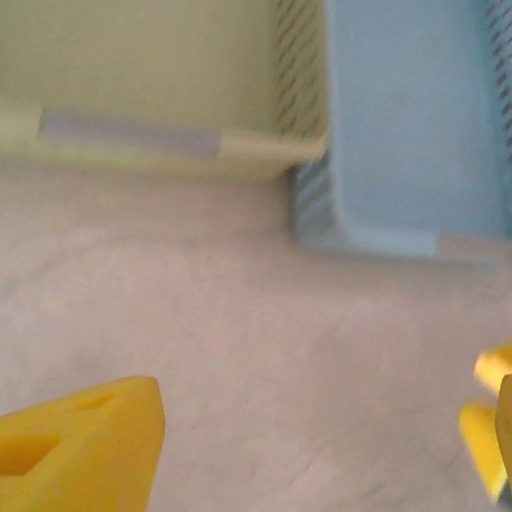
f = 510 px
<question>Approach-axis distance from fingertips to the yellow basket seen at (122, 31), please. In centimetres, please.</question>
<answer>~28.4 centimetres</answer>
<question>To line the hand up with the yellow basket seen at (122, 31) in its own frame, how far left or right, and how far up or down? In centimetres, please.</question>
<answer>left by 13.3 centimetres, up by 3.1 centimetres</answer>
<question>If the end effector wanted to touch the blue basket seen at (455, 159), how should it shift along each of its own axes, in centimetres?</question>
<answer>right by 10.8 centimetres, down by 7.6 centimetres, forward by 33.2 centimetres</answer>
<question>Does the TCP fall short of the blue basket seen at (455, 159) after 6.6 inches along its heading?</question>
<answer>yep</answer>
